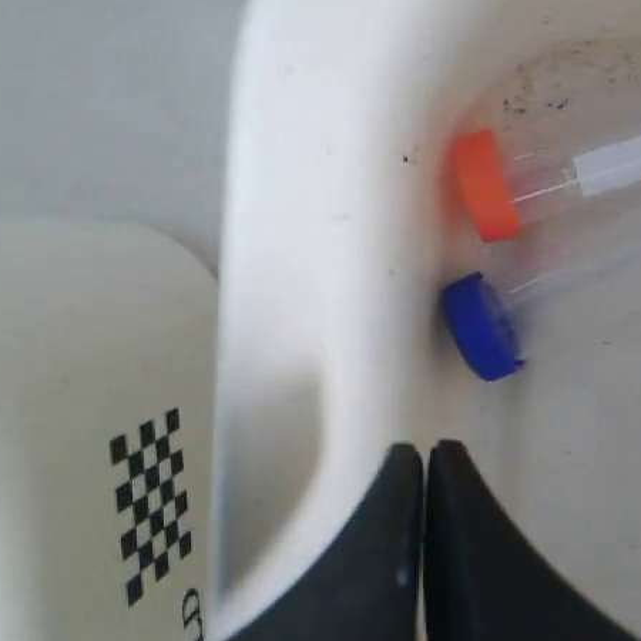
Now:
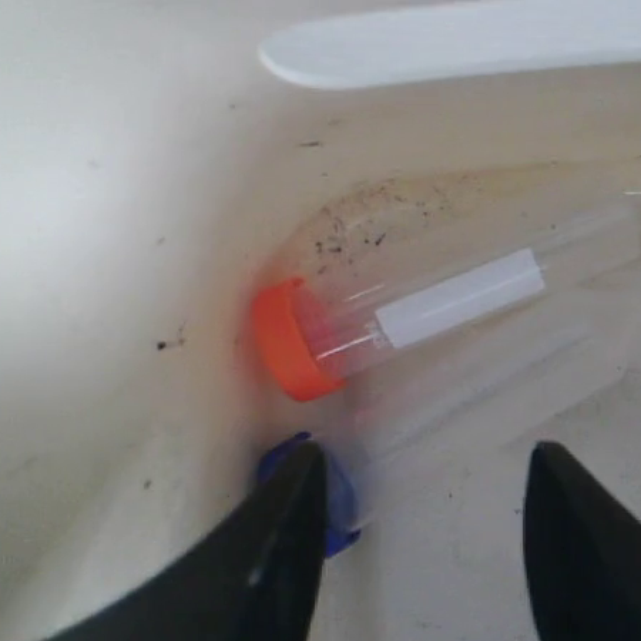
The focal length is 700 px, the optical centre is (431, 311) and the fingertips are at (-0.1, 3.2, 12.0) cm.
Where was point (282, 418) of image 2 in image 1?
[461, 259]
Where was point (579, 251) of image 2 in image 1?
out of view
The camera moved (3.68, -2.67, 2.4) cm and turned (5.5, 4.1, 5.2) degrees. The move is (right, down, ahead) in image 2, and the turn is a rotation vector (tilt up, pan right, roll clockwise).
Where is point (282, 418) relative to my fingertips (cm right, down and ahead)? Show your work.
In image 1: (461, 259)
Lens distortion: small
Corrected for the turn = (461, 259) rotated by (-5.5, -4.1, -5.2) degrees = (409, 326)
Disparity in x = 409 - 282 = 127 px
Pixels from centre = 409 - 431 = -22 px
Depth = (focal length * move right - pixels from centre * move ahead) / disparity = (700 * 3.68 - (-22) * 2.4) / 127 = (2576 - (-52.8)) / 127 = 2628.8 / 127 = 20.7 cm
Right of the camera = (x - centre x) * depth / focal length = (282 - 431) * 20.7 / 700 = -4.4 cm
Down from the camera = (y - centre y) * depth / focal length = (418 - 311) * 20.7 / 700 = 3.2 cm
From the fingertips = (right, down, depth) - fingertips = (-4.4, 3.2, 20.7) - (-0.1, 3.2, 12.0) = (-4.3, 0.0, 8.7) cm
Would closing now pinch that exact spot? no
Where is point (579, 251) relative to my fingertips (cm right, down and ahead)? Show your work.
In image 1: out of view, so can't triangulate
Depth by eye ≈ 19.5 cm
Right of the camera = (x - centre x) * depth / focal length = (579 - 431) * 19.5 / 700 = 4.1 cm
Down from the camera = (y - centre y) * depth / focal length = (251 - 311) * 19.5 / 700 = -1.7 cm
From the fingertips = (right, down, depth) - fingertips = (4.1, -1.7, 19.5) - (-0.1, 3.2, 12.0) = (4.2, -4.9, 7.5) cm
Would closing now pinch that exact spot? no
